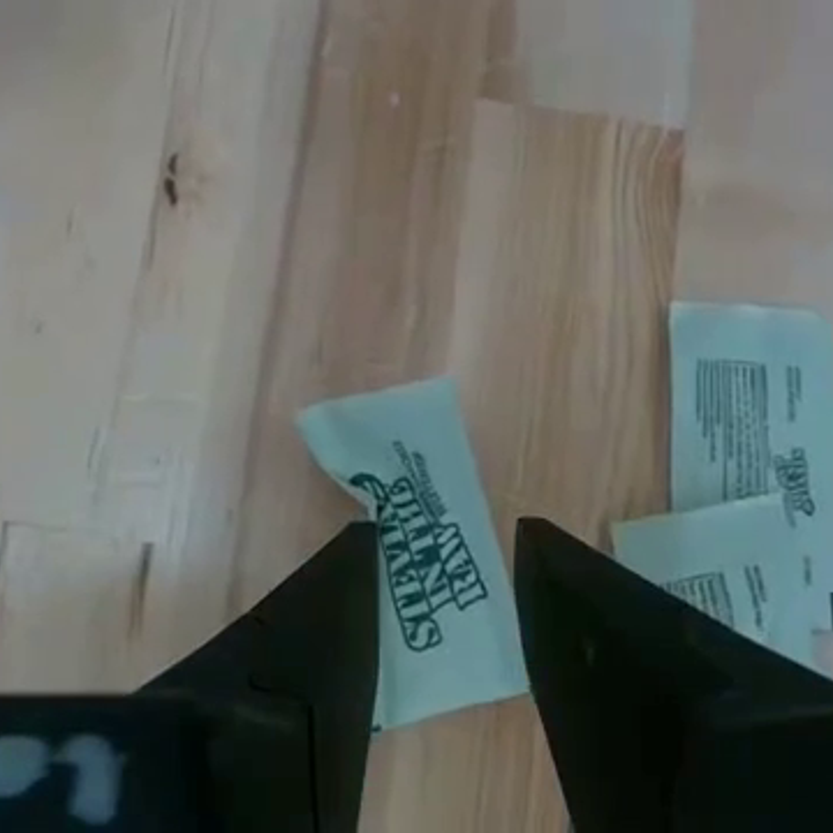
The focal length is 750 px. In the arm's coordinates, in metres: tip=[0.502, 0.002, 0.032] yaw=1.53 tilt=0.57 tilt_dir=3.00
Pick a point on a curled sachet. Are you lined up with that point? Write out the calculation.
Curled sachet: at (417, 556)
Going straight down, the gripper lands at: (435, 561)
Offset right in the image ≈ -0.003 m
Offset up in the image ≈ 0.001 m
Image right, in the arm's axes = (cos(yaw), sin(yaw)) = (cos(1.53), sin(1.53)) = (0.041, 0.999)
Image up, in the arm's axes = (-sin(yaw), cos(yaw)) = (-0.999, 0.041)
Move = offset right · image right + offset up · image up = -0.003 · (0.041, 0.999) + 0.001 · (-0.999, 0.041) = (-0.001, -0.003) m
Target = tip + move = (0.502, 0.002) + (-0.001, -0.003) = (0.501, -0.001) m
Length of the move = √((-0.001)² + (-0.003)²) = 0.003 m
Lined up (within 0.02 m)? 0.003 < 0.02, so yes
